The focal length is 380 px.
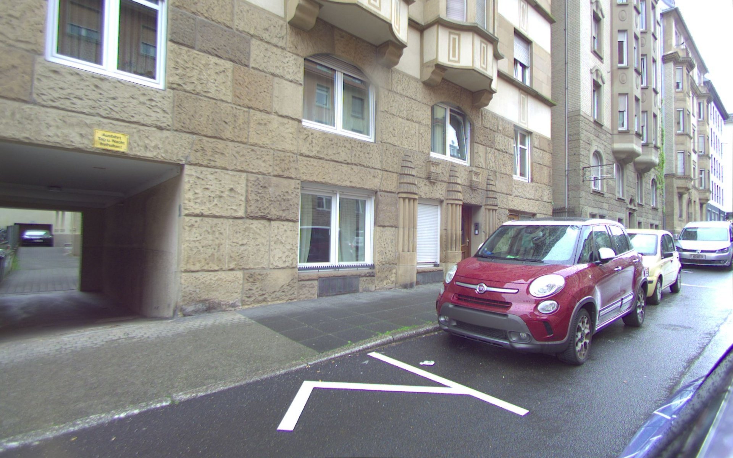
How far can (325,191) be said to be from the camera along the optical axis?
7.82 m

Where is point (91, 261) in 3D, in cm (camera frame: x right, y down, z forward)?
(-902, 119, 1265)

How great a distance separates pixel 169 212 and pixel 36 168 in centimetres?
261

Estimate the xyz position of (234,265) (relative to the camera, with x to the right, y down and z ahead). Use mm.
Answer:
(-2132, 662, 6341)

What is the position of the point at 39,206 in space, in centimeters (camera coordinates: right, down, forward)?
(-1006, -55, 1181)

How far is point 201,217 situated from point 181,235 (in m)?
0.39

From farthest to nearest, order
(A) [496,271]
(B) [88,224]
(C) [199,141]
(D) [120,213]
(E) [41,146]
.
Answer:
(B) [88,224], (D) [120,213], (C) [199,141], (E) [41,146], (A) [496,271]

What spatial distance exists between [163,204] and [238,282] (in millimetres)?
2012

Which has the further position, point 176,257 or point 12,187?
point 12,187

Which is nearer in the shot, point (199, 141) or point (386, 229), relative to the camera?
point (199, 141)

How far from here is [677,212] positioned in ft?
95.8

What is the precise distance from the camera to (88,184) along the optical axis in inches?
342

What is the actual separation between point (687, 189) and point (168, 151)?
3803 cm

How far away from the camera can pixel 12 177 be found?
25.8ft

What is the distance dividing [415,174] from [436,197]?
0.97m

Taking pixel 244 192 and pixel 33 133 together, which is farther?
pixel 244 192

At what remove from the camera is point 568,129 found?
17089mm

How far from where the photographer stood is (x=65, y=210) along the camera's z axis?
1253 centimetres

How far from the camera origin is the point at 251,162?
21.5 feet

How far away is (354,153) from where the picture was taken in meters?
8.05

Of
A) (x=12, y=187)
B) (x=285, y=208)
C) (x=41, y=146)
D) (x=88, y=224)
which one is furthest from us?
(x=88, y=224)

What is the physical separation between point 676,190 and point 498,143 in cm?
2650

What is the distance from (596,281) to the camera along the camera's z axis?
176 inches
